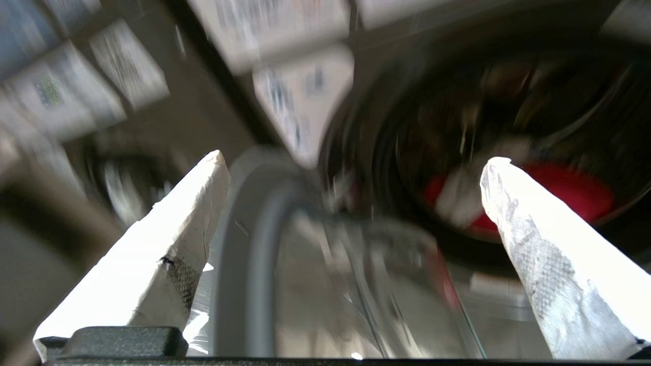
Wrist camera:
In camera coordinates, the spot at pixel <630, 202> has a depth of 49.7 cm.
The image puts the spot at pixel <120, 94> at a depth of 50.4 cm.
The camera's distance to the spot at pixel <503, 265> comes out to 60.4 cm.
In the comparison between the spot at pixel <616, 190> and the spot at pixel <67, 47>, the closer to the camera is the spot at pixel <67, 47>.
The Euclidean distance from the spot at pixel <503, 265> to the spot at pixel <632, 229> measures 19.1 cm.
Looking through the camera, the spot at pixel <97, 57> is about 45.7 cm away.
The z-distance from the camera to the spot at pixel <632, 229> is 48.0 cm.
